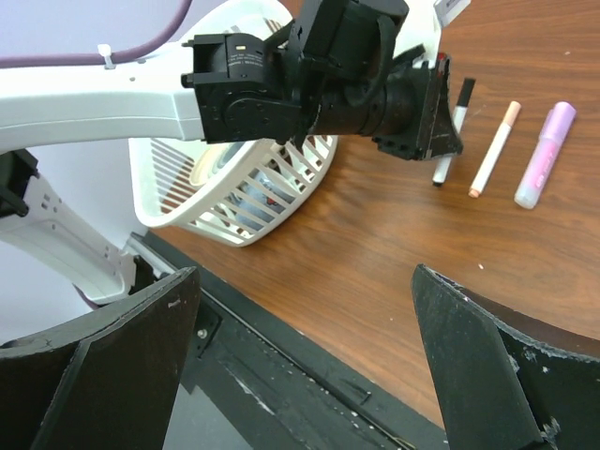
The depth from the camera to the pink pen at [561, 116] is 0.375 metres.
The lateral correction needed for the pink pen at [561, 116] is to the right.
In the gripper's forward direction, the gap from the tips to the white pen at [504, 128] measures 0.275 metres.
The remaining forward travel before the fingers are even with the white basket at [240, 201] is 0.276 metres.
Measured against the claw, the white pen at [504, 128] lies right.
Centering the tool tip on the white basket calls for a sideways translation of 0.092 metres to the left.
